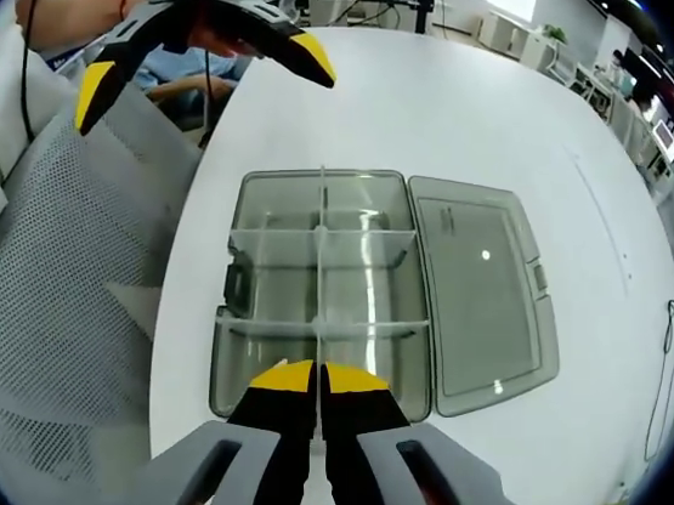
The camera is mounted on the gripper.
further back: the spot at (x=318, y=142) or the spot at (x=344, y=336) = spot at (x=318, y=142)
farther object (the spot at (x=508, y=336) | the spot at (x=407, y=102)) = spot at (x=407, y=102)
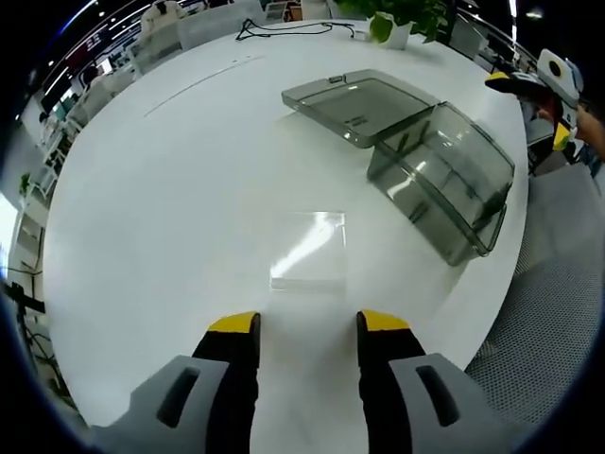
further back: the spot at (x=304, y=84) or the spot at (x=267, y=372) = spot at (x=304, y=84)
farther object (the spot at (x=424, y=106) | the spot at (x=251, y=271)) = spot at (x=424, y=106)
